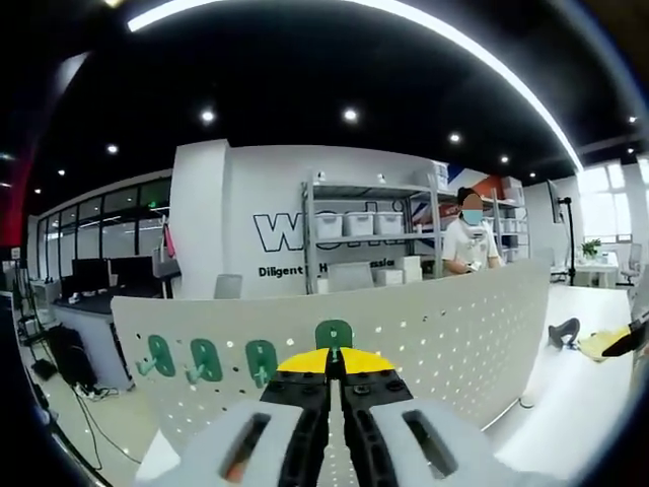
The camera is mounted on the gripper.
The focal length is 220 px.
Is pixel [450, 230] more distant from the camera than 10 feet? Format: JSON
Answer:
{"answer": false}
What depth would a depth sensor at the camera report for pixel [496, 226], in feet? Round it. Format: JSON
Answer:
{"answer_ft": 9}
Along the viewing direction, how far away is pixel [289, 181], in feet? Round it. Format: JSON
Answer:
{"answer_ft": 8}
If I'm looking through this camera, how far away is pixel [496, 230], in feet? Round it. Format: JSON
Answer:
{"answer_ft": 9}
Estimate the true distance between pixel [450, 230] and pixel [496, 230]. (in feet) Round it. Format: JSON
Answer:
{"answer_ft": 7}
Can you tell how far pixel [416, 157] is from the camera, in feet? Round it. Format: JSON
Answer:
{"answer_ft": 10}
